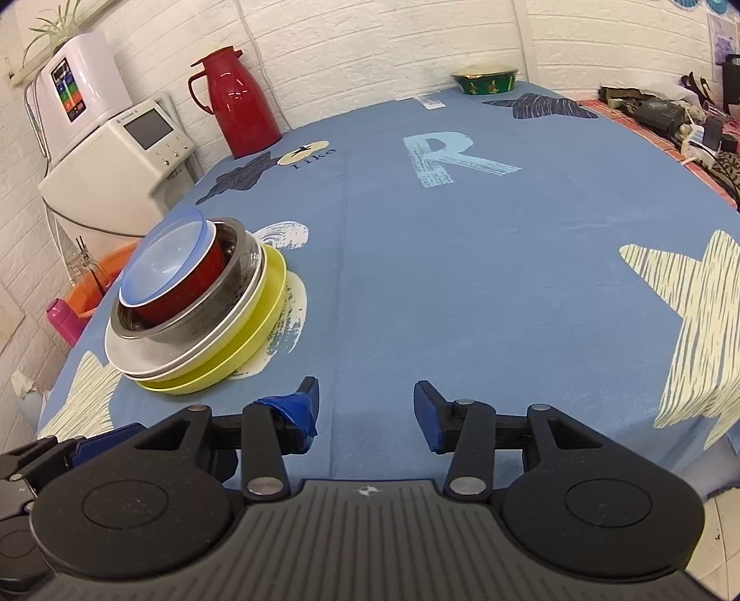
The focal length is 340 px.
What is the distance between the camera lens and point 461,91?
71.2 centimetres

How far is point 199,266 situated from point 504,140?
0.413 m

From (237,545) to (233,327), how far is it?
211 mm

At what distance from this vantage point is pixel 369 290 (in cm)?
27.1

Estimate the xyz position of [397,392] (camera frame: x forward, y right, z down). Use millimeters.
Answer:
(200, 17, 54)

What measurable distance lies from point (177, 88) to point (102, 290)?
60.1cm

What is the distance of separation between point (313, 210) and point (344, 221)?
65 millimetres

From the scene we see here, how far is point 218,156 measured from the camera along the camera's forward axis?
0.886m

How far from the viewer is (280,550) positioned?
0.041 meters

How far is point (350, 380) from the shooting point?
0.216 m

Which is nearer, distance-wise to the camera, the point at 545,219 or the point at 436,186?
the point at 545,219

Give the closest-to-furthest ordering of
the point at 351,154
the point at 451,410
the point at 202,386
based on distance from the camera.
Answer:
the point at 451,410, the point at 202,386, the point at 351,154

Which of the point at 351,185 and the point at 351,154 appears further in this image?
the point at 351,154

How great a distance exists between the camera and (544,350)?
0.189 meters

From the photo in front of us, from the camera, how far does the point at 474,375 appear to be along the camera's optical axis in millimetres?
193

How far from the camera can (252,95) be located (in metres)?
0.703

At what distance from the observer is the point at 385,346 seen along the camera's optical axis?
0.747 feet

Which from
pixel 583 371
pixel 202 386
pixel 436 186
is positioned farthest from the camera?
pixel 436 186

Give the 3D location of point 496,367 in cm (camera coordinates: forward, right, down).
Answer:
(19.2, 7.5, 3.9)

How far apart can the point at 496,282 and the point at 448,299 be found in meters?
0.038

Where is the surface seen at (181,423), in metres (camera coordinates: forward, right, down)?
(0.078, -0.050, 0.032)

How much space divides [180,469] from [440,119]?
2.107ft
